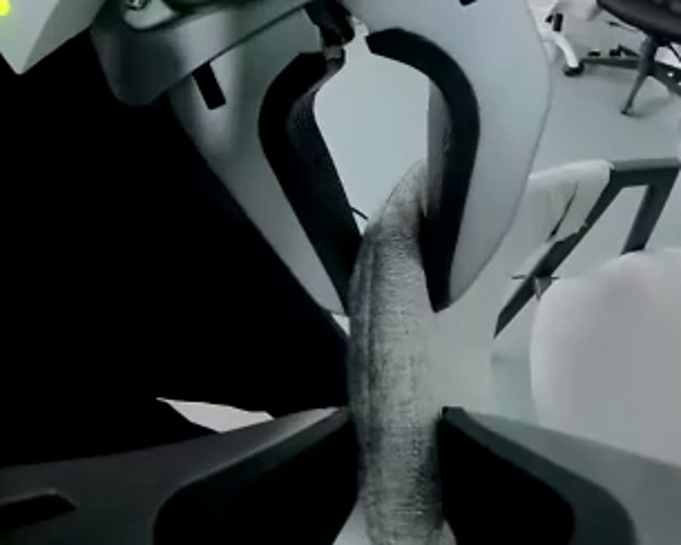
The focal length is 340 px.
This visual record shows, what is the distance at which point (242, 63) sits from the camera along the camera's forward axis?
0.100 metres

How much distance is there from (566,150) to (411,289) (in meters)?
1.330

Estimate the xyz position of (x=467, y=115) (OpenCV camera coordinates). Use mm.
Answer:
(39, -51, 95)

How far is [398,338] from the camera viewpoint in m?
0.090

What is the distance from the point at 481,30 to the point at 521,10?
1.5 cm

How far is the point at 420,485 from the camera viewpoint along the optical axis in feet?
0.239

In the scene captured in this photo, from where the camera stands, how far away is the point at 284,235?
0.125 meters

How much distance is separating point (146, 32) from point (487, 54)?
0.372 feet

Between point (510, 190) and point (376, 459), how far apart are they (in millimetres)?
92

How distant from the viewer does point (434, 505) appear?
0.071 m

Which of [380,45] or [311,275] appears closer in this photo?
[380,45]

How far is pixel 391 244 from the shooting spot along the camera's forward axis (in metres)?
0.114

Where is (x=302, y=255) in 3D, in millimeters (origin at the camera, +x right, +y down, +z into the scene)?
(-14, -6, 128)

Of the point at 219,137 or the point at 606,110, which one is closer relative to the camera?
the point at 219,137

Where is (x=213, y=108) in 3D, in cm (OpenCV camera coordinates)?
(-4.5, -5.5, 10.8)

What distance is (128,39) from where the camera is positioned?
3.80 inches

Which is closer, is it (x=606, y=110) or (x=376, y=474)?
(x=376, y=474)

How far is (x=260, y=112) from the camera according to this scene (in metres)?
0.106

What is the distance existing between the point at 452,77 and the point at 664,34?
148.1 centimetres

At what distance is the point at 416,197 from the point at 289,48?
7.0 cm

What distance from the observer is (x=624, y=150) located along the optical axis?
956 millimetres

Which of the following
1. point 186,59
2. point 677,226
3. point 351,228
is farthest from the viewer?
point 677,226

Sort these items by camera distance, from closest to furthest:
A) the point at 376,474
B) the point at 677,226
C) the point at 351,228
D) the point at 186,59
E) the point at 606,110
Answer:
1. the point at 376,474
2. the point at 186,59
3. the point at 351,228
4. the point at 677,226
5. the point at 606,110
